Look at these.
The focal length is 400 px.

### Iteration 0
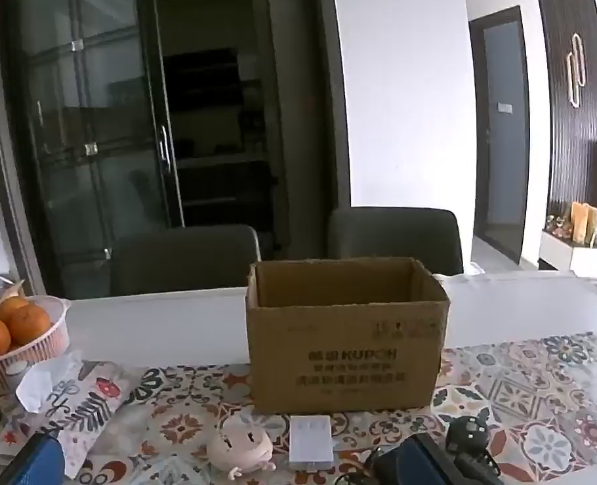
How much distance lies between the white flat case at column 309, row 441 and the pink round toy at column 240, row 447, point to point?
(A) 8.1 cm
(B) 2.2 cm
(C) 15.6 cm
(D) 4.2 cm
A
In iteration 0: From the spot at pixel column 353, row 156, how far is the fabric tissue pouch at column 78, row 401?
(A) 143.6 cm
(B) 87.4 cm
A
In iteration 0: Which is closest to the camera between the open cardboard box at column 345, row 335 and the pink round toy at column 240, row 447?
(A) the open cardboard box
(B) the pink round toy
B

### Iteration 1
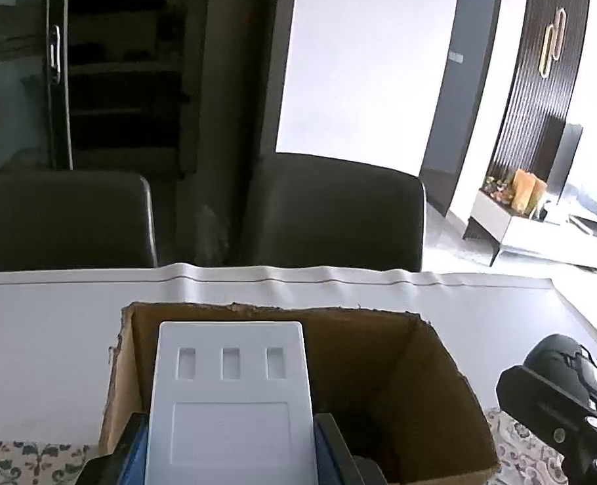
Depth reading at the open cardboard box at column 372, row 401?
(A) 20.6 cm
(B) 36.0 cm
B
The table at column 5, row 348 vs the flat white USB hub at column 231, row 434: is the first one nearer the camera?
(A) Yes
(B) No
B
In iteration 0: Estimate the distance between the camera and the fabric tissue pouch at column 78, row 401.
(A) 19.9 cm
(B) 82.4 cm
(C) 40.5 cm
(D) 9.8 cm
C
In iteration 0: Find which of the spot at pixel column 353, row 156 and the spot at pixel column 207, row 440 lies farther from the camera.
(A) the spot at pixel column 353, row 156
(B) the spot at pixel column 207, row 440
A
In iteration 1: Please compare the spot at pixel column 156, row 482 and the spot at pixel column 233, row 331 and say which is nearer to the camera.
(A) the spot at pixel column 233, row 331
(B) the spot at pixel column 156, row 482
B
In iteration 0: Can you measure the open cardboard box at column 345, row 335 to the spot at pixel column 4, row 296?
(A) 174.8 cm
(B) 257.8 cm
A
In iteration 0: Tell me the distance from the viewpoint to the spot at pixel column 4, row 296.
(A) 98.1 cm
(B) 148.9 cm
B
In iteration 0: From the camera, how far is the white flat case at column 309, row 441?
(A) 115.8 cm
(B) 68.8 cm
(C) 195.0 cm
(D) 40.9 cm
D
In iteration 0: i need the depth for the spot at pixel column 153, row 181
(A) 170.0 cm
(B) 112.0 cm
A
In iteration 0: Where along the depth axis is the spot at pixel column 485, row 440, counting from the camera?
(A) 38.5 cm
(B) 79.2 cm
A
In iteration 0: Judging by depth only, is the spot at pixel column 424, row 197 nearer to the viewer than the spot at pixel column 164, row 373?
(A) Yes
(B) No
B
